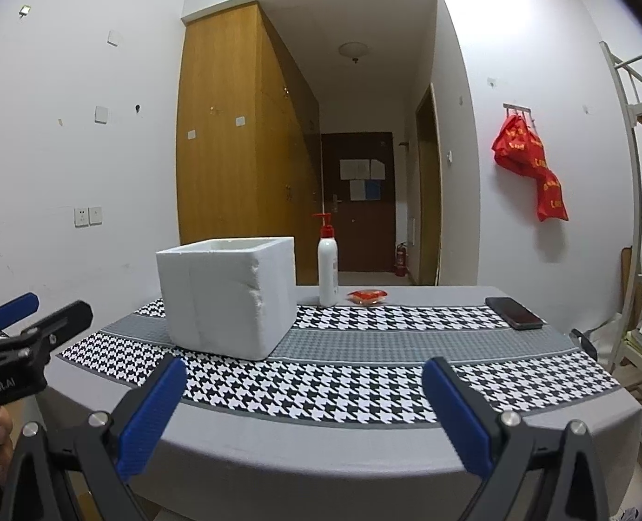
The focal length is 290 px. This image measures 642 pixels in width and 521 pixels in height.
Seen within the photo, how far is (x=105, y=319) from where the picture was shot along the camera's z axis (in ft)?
3.603

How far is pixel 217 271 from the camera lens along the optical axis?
371 millimetres

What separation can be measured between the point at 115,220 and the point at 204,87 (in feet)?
3.525

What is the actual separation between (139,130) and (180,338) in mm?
1492

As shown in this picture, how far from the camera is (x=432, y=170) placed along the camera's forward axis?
8.958 feet

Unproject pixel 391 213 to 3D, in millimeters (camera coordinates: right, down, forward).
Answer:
(1018, -679, 4011)

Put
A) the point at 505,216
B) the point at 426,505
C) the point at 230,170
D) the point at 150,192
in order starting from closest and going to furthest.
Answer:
the point at 426,505, the point at 505,216, the point at 150,192, the point at 230,170

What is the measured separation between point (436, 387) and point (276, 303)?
14.15 inches

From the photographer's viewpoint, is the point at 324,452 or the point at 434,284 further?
the point at 434,284

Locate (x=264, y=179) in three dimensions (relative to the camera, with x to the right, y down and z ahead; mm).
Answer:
(-361, -528, 1769)

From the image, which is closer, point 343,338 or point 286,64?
point 343,338

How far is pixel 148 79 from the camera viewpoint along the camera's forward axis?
1.261m

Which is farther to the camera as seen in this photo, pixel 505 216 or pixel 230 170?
pixel 230 170

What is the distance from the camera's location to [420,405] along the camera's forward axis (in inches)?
10.89

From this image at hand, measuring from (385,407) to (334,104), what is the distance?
4346mm

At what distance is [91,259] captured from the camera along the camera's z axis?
1.024m

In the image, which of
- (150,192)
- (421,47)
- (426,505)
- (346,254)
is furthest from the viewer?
(346,254)

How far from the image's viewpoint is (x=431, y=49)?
1730mm

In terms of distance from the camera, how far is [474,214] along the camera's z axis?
4.749 feet

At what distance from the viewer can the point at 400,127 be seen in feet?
12.268

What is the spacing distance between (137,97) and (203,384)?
170.0 centimetres

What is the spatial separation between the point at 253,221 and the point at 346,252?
8.694 feet

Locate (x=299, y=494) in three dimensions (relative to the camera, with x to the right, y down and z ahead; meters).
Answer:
(-0.016, 0.212, 0.194)
